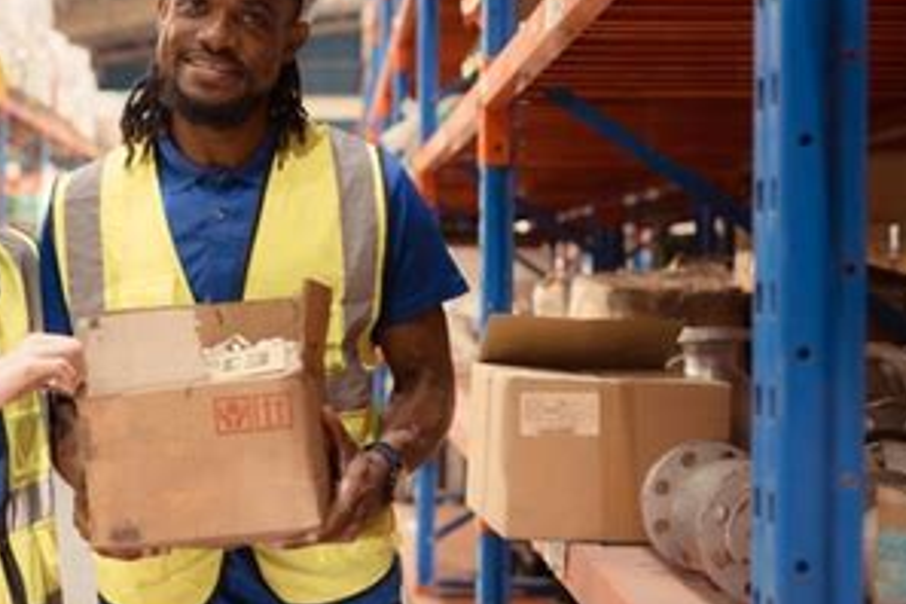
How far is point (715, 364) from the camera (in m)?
2.70
